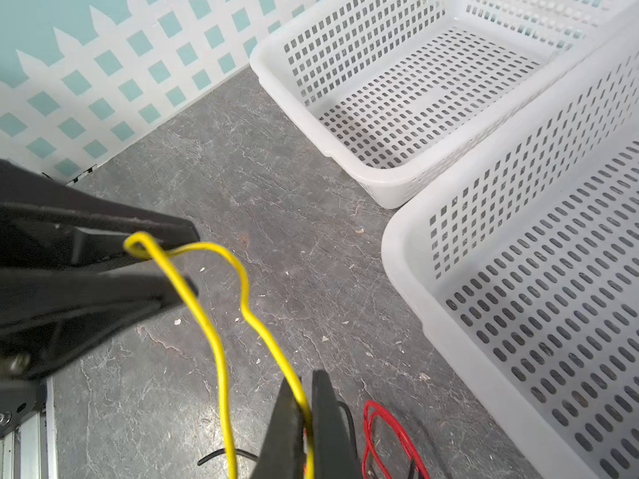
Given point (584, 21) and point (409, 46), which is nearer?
point (584, 21)

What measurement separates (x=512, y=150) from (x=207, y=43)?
1.788ft

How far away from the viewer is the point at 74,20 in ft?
1.33

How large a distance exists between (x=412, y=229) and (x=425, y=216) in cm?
1.4

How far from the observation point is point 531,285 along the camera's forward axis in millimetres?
260

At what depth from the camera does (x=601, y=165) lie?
296 mm

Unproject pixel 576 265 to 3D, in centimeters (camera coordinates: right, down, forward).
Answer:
(22.0, 2.1, 26.1)

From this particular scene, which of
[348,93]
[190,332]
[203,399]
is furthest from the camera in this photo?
[348,93]

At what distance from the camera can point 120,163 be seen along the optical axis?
47.1cm

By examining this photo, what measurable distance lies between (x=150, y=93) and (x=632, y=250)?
27.20 inches

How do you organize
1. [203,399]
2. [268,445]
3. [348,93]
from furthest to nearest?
[348,93] > [203,399] > [268,445]

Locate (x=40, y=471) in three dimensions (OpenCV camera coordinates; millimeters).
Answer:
(-274, 213, 279)

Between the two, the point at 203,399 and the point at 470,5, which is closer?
the point at 203,399

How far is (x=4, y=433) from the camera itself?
0.30 metres

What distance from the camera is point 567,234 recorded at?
0.900ft

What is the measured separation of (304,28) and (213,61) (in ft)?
0.93

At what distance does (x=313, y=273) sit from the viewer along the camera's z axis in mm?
311

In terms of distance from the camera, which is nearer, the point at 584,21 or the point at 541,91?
the point at 541,91

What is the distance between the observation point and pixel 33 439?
0.967 feet

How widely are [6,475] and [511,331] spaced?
1.625 feet

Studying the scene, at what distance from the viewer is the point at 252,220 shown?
36.0 centimetres

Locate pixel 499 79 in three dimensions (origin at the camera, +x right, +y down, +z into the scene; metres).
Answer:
(0.223, -0.186, 0.366)

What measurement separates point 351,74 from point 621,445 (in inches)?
17.37
